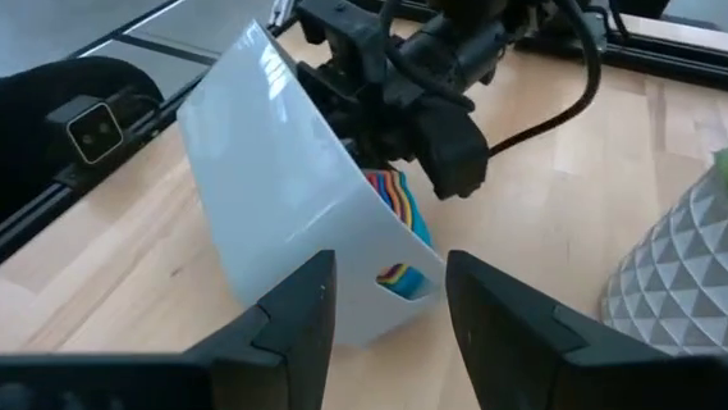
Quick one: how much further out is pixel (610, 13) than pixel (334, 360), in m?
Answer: 0.299 meters
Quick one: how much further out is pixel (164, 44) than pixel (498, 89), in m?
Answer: 1.545 meters
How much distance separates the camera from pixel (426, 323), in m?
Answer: 0.284 meters
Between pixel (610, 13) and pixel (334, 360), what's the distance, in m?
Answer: 0.583 meters
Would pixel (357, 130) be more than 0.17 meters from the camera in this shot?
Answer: yes
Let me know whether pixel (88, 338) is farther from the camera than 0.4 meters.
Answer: no
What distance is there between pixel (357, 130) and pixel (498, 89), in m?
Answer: 0.311 meters
